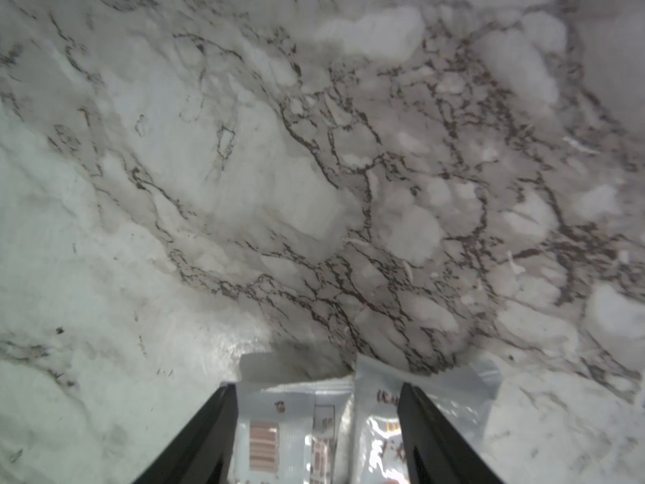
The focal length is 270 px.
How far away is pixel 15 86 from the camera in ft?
0.362

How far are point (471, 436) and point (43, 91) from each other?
0.701 ft

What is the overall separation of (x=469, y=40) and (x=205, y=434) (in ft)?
0.481

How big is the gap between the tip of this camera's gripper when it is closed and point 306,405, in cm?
1.1

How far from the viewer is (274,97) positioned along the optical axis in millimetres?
107

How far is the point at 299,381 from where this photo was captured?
11.7 centimetres

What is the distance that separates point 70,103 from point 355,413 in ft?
0.547

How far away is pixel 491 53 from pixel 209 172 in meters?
0.115

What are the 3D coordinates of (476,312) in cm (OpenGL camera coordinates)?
(6.1, -2.7, -11.0)

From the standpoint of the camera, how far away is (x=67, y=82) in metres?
0.110

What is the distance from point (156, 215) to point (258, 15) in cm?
8.5

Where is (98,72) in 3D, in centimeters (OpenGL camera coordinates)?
(-9.2, 6.5, -10.9)

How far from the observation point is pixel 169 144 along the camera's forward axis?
11.1cm

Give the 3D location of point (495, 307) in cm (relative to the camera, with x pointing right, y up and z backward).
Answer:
(6.8, -2.5, -10.9)

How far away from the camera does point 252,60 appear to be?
0.349 feet

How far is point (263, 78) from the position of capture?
0.350 feet

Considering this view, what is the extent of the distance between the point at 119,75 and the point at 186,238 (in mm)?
67

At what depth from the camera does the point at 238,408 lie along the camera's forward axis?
9.7 cm

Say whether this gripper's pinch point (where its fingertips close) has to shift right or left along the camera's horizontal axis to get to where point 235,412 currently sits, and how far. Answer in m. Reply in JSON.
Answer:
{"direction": "left", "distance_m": 0.028}

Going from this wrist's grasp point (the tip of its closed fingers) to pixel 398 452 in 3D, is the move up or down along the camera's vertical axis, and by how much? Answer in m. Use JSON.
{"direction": "down", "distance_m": 0.023}

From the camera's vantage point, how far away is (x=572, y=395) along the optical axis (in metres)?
0.111

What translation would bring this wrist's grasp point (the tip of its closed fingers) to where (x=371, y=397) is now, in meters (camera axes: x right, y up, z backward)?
(0.022, -0.004, -0.010)
